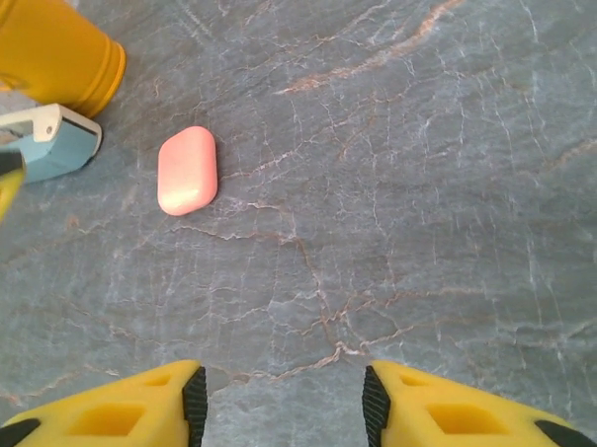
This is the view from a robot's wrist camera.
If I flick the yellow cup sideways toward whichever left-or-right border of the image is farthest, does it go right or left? right
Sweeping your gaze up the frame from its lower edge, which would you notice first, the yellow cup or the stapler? the stapler
